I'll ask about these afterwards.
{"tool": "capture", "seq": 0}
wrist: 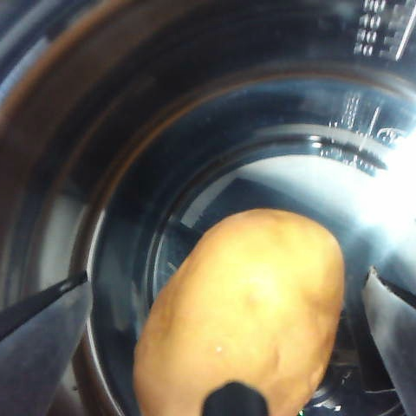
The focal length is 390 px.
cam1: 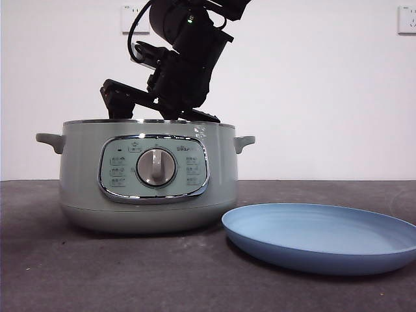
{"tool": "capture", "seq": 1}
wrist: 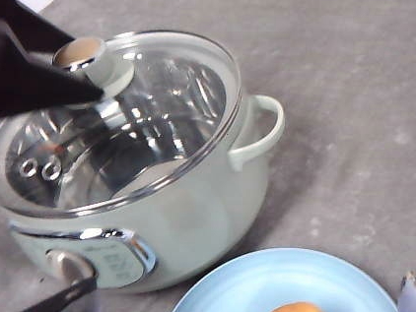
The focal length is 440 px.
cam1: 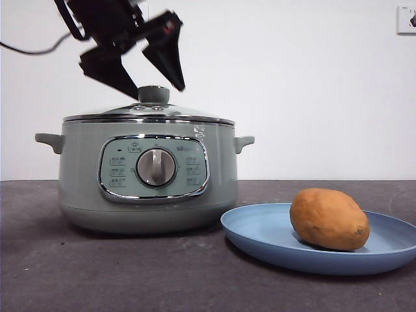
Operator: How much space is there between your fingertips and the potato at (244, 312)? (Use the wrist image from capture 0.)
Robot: About 26 millimeters.
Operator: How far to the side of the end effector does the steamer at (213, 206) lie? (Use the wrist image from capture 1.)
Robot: Left 30 millimeters.
